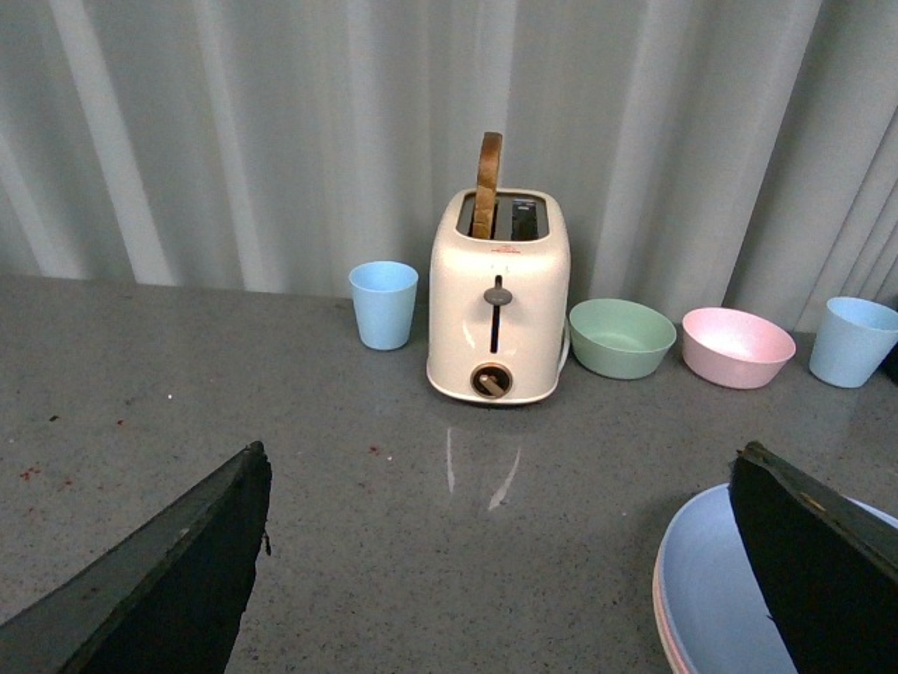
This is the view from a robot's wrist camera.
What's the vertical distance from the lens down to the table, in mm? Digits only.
346
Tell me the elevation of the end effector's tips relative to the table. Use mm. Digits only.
276
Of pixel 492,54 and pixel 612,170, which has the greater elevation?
pixel 492,54
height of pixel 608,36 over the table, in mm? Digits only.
332
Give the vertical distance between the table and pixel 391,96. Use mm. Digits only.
264
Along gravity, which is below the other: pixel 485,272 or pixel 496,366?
pixel 496,366
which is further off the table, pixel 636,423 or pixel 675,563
pixel 675,563
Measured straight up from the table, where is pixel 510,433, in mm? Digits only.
0
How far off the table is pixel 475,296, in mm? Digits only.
133
